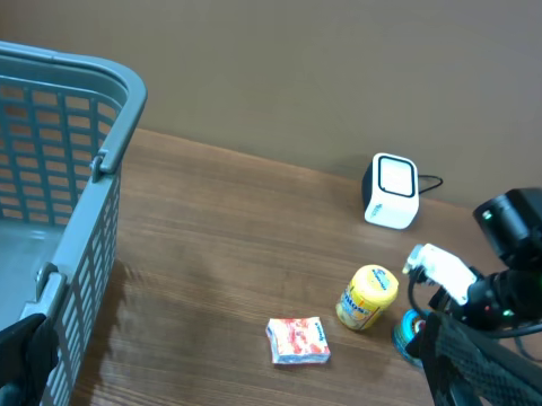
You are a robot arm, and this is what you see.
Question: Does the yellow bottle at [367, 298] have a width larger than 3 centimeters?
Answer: Yes.

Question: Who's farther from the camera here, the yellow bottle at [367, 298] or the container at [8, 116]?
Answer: yellow bottle

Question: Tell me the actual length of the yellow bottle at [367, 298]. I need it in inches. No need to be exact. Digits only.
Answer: 4

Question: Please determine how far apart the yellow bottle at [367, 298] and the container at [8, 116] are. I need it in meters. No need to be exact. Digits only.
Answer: 0.48

